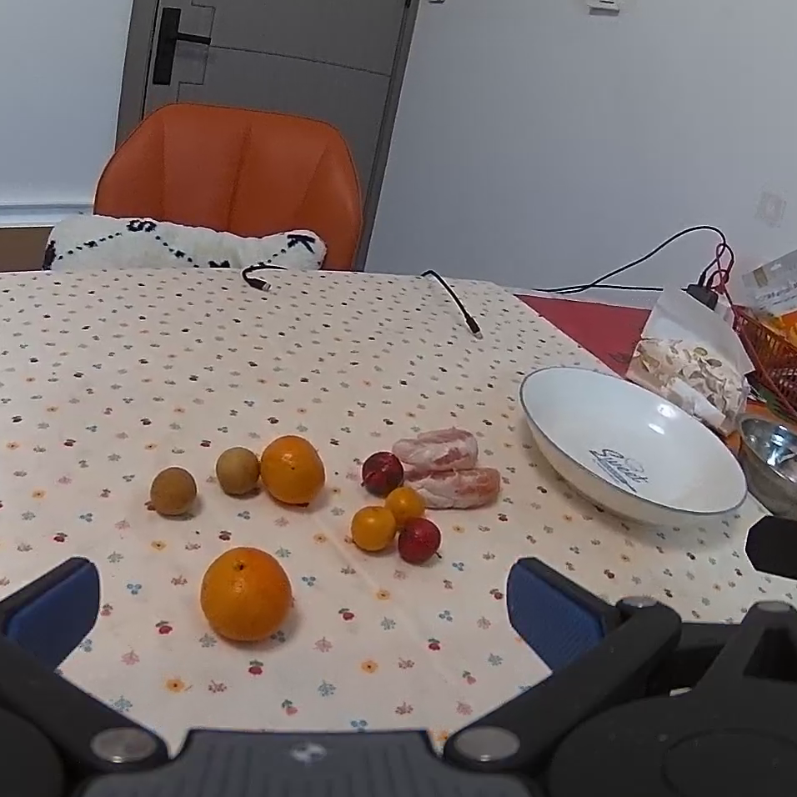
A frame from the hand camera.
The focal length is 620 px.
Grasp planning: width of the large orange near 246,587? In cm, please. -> 4.1 cm.
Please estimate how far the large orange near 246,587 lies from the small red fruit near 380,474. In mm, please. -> 140 mm.
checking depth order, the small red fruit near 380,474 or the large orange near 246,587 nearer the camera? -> The large orange.
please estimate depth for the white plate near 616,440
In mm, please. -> 493 mm.
